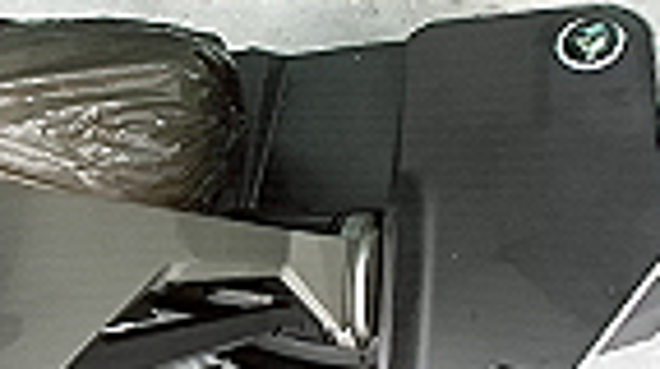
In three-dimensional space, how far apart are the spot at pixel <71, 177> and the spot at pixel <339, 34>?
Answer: 59.2 centimeters
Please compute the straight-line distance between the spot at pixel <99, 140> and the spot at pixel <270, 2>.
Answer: 62.0 centimeters
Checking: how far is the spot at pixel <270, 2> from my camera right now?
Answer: 83.7 centimeters
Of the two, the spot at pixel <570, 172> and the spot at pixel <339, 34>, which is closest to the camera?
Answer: The spot at pixel <570, 172>
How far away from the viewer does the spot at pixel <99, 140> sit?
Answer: 31.7 centimeters
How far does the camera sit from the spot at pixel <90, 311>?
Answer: 14.4 centimeters
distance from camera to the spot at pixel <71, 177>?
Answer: 31.7 centimeters
